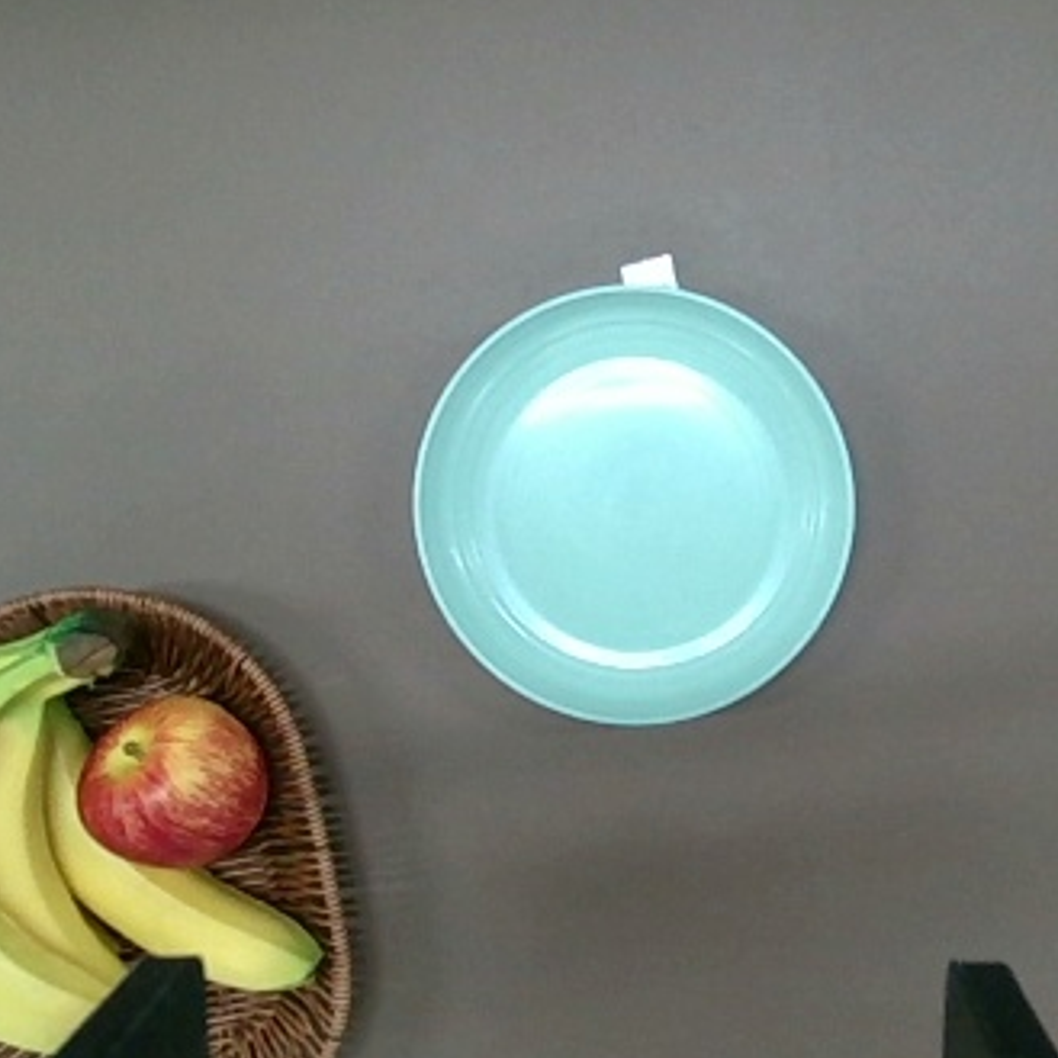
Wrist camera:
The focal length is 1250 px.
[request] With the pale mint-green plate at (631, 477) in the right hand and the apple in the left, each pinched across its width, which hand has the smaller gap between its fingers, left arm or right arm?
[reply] left arm
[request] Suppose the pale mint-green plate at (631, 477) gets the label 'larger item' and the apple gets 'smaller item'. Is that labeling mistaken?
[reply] no
